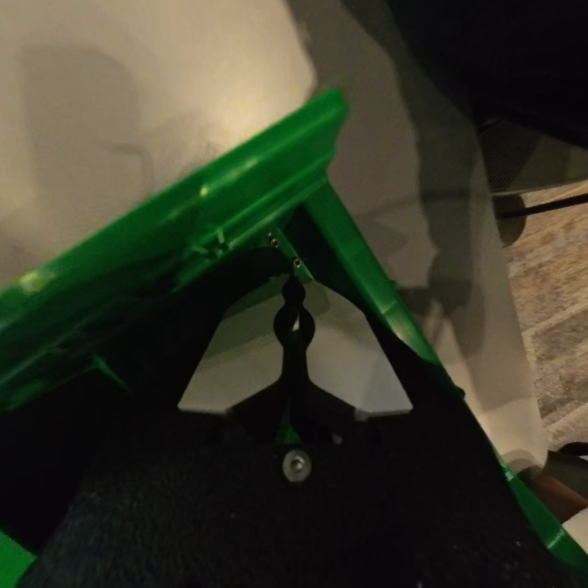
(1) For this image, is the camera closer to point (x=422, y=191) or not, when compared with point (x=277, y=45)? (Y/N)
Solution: N
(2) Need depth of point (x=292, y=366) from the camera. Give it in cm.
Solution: 15.3 centimeters
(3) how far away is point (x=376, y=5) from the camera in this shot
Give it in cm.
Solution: 15.8 centimeters
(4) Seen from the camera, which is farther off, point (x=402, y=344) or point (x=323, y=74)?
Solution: point (x=323, y=74)
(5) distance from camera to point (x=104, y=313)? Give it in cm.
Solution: 7.2 centimeters
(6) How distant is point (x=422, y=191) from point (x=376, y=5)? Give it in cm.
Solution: 11.9 centimeters
